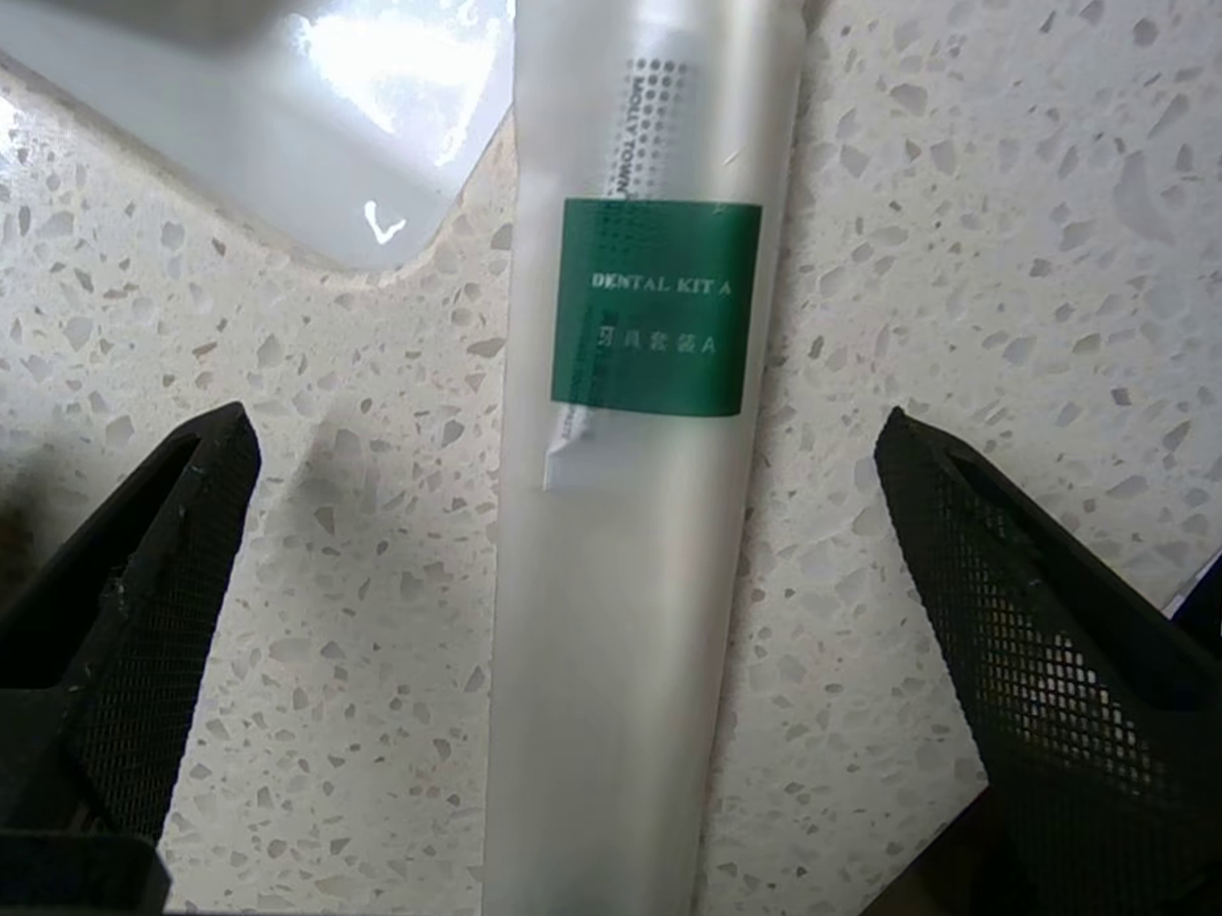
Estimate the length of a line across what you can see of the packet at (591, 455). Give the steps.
Physical size ≈ 3.7 cm
Opposite edges: (502, 452), (752, 461)
Size in the image = √((752 - 502)² + (461 - 452)²) = 250 px
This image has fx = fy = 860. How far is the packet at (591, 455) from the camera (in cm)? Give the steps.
Distance = focal length × physical size / size in the image = 860 × 3.7 / 250 = 12.7 cm
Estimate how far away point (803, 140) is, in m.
0.12
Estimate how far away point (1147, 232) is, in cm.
11.9
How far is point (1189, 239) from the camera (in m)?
0.12
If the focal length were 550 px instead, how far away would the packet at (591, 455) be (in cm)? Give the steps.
Distance = focal length × physical size / size in the image = 550 × 3.7 / 250 = 8.1 cm
